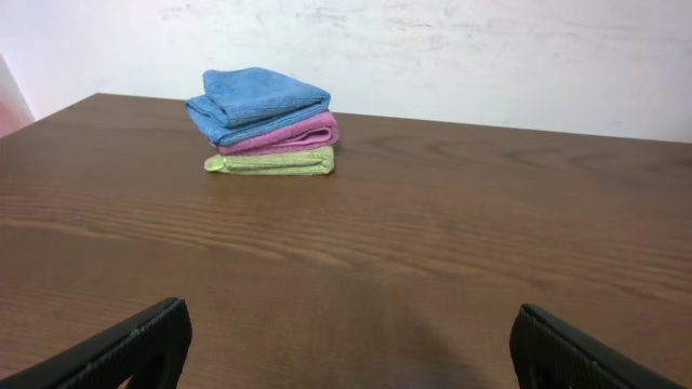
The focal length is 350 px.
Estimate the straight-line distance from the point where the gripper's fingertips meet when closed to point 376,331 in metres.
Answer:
0.185

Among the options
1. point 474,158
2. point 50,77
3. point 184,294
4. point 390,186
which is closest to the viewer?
point 184,294

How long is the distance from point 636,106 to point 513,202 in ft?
1.170

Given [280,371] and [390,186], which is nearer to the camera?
[280,371]

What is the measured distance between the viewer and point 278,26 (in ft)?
1.915

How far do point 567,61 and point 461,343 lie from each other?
0.508 m

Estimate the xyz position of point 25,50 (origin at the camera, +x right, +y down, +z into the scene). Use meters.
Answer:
(-0.615, -0.276, 0.662)

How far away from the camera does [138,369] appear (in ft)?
0.246

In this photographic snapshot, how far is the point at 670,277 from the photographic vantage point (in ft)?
1.053

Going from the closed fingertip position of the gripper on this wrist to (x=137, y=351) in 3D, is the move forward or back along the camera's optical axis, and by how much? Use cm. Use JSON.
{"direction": "back", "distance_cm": 2.2}

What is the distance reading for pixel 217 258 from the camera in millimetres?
320

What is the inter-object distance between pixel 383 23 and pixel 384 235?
1.240 feet

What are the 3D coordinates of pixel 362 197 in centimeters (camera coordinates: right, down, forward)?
(1.6, 0.2, 40.8)

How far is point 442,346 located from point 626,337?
0.477 feet

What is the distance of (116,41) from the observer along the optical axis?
24.86 inches

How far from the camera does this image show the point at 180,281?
0.972 feet

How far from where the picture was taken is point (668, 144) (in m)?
0.561

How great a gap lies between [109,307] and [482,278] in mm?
310

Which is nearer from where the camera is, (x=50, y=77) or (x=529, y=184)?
(x=529, y=184)

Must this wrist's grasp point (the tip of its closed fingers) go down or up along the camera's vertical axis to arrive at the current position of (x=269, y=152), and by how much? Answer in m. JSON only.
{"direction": "up", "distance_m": 0.086}

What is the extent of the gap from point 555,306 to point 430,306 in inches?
4.12

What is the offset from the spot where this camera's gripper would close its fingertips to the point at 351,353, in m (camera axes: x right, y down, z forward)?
(0.003, 0.079, 0.154)

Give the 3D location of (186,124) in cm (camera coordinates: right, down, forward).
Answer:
(-25.5, -11.1, 54.9)

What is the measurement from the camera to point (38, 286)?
28.5 cm

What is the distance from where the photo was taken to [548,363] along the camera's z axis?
0.258 ft

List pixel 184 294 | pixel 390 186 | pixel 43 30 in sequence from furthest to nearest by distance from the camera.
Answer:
1. pixel 43 30
2. pixel 390 186
3. pixel 184 294

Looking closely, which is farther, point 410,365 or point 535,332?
point 410,365
